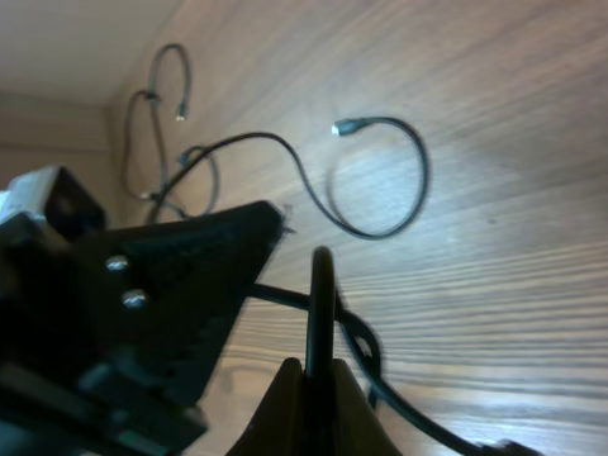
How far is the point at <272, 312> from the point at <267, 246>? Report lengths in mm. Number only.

429

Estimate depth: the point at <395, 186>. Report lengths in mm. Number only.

417

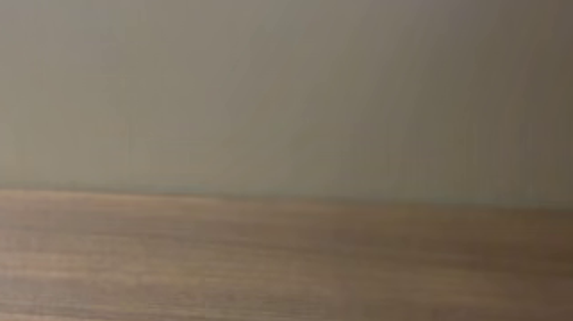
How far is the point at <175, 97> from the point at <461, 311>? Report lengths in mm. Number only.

334

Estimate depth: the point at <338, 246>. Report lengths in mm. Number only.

544

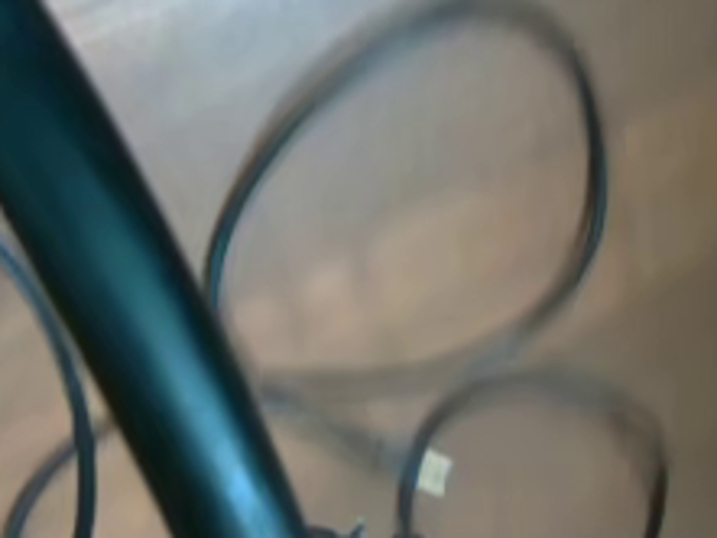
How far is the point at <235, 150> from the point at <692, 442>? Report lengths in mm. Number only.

336

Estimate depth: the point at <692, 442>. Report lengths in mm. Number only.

584

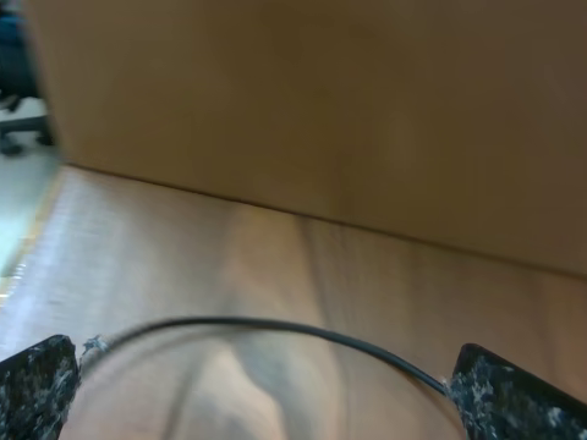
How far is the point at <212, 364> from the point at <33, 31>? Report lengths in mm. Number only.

233

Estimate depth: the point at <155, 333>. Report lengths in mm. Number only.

268

